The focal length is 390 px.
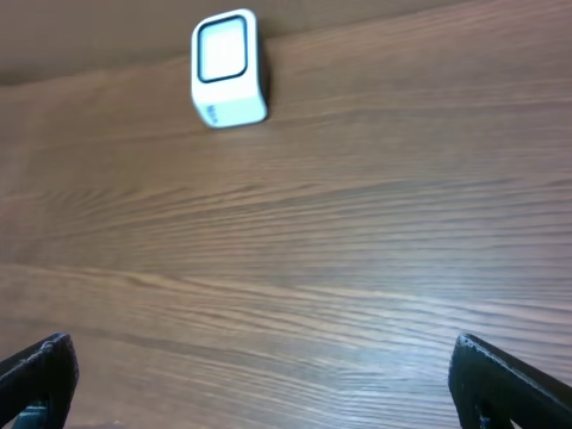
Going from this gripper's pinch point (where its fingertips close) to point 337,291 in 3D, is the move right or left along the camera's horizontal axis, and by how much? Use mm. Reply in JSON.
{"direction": "right", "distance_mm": 57}

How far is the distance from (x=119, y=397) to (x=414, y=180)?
0.39 metres

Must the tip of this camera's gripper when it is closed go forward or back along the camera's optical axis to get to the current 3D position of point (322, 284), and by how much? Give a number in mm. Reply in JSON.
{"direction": "forward", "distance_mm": 301}

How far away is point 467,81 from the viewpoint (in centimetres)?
44.6

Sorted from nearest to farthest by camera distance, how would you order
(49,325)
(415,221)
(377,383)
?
(377,383) < (415,221) < (49,325)

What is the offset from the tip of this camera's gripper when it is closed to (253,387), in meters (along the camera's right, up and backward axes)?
(-0.026, -0.133, -0.277)

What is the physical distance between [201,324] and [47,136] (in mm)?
482

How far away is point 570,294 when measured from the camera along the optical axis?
33.1cm

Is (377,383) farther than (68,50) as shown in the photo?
No

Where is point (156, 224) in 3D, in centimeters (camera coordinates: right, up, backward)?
(-16.8, -1.3, -49.3)

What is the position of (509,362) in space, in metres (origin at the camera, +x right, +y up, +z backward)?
(0.044, -0.029, -0.078)

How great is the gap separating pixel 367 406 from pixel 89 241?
0.41m

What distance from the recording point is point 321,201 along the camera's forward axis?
0.44m

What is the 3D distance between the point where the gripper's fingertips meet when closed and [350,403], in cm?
28.8

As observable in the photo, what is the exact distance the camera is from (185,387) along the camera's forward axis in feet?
1.28

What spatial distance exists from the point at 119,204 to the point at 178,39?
0.29 metres

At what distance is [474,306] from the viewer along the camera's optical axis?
1.141ft

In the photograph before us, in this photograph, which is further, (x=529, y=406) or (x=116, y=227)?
(x=116, y=227)

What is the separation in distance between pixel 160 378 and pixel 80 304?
15.9 centimetres

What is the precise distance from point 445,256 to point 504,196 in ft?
0.27

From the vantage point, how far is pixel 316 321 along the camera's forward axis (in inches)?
15.02

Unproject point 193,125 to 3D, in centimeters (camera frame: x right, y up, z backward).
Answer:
(-13.4, 12.8, -54.9)

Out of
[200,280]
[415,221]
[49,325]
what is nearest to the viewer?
[415,221]

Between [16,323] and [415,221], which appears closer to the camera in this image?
[415,221]

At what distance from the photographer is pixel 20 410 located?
0.07m

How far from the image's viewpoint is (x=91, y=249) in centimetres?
50.9

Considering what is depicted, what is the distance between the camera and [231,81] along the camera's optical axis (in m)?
0.47
